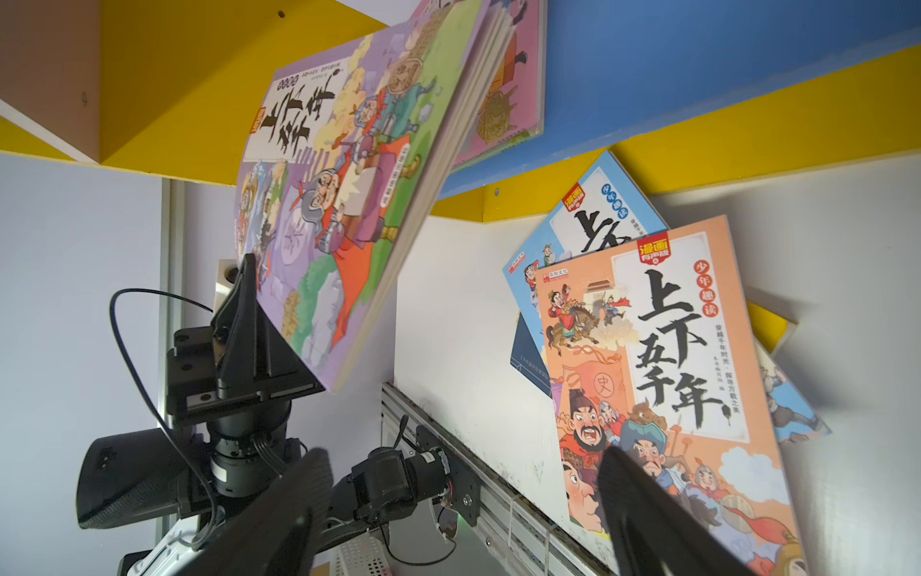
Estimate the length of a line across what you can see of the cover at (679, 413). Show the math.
Actual size: about 17.6 cm
Edges: (560, 441), (764, 394)
Apparent size = sqrt((764 - 560)^2 + (441 - 394)^2) = 209 px
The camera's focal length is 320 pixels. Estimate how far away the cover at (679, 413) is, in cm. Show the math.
Distance = focal length * actual size / apparent size = 320 * 17.6 / 209 = 26.9 cm
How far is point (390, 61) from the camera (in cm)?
16.7
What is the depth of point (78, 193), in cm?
52.2
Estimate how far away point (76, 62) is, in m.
0.220
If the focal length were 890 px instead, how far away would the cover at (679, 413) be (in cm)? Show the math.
Distance = focal length * actual size / apparent size = 890 * 17.6 / 209 = 74.9 cm
